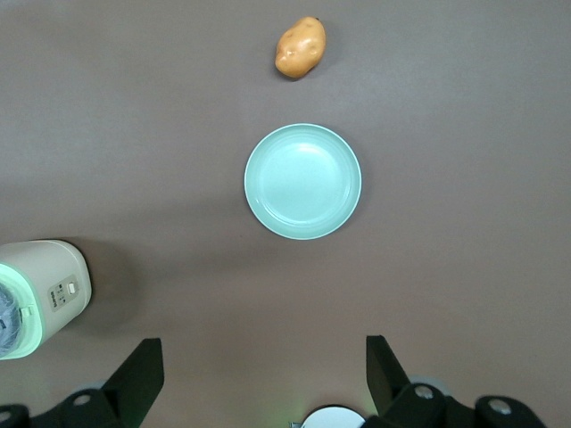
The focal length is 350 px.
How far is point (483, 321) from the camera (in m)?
0.644
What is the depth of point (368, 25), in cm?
54.4
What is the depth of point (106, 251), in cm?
65.9
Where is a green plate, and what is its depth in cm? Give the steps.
Pixel: (302, 177)
Edge pixels: (244, 181), (360, 181)
Apparent size = 360 - 244 = 116 px
True size: about 19.7 cm
Depth = focal length * true size / apparent size = 350 * 19.7 / 116 = 59.4 cm
